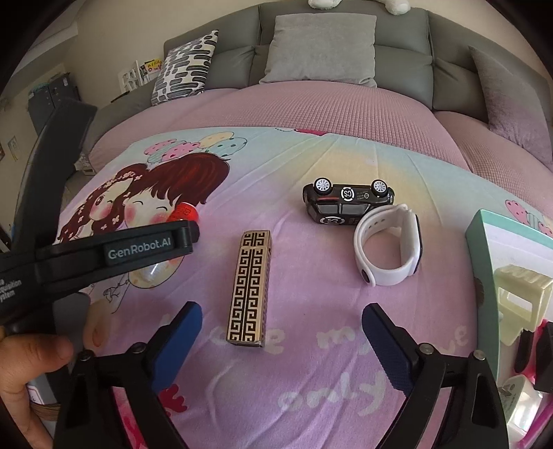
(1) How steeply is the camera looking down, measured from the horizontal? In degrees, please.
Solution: 48
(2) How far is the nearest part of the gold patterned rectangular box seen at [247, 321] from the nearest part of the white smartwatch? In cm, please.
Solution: 5.6
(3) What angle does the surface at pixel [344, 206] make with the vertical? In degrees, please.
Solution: 39
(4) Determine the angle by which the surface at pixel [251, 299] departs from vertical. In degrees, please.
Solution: 88
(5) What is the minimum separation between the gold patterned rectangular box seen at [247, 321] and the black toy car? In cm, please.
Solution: 3.3
